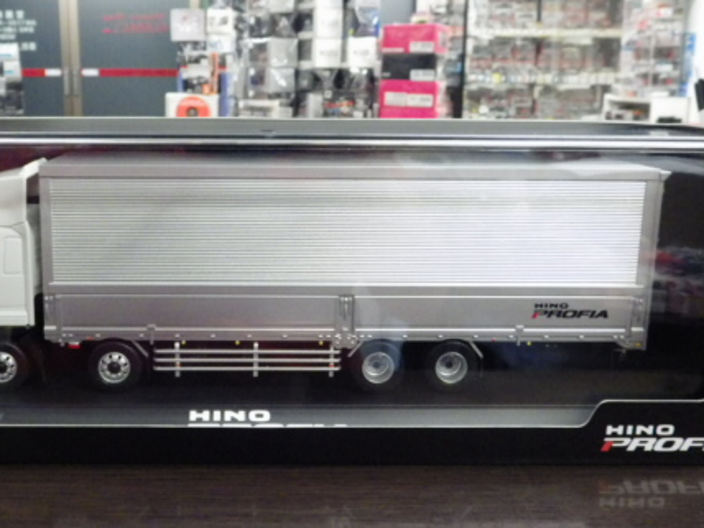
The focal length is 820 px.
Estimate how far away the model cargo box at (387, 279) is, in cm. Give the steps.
Edge pixels: (40, 268), (652, 280)
Real span ~ 25.3 cm
Span in the image = sqrt((652 - 40)**2 + (280 - 268)**2) = 612 px
Distance = focal length * real span / span in the image = 820 * 25.3 / 612 = 33.9 cm
